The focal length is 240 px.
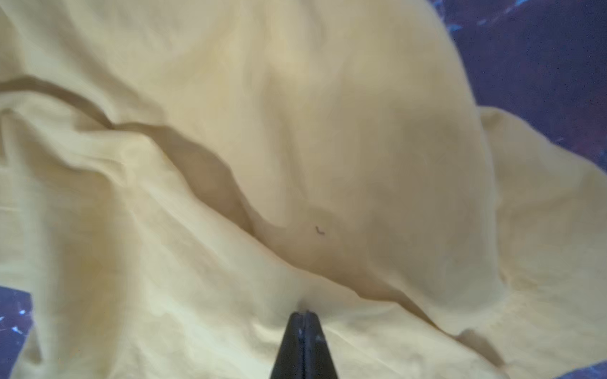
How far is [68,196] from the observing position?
9.8cm

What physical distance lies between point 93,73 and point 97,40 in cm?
1.1

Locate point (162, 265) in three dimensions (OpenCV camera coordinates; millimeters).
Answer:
(-63, 32, 108)

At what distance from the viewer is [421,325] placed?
11.1 centimetres

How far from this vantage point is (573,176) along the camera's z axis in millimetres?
99

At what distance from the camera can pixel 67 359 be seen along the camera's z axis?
10.7 centimetres

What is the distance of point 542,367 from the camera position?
0.386 ft

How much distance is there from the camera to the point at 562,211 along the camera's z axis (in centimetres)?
10.0

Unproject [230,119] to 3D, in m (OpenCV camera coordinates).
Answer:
(-0.029, -0.026, 0.095)

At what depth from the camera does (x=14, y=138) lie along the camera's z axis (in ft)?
0.30

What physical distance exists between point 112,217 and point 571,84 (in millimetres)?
201

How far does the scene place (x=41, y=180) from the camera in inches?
3.72

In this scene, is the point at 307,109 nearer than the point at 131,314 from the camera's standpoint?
Yes

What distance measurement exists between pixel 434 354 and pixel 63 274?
0.555 ft

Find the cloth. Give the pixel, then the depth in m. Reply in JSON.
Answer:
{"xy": [300, 119], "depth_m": 0.096}

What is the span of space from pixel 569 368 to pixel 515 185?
9.1 centimetres
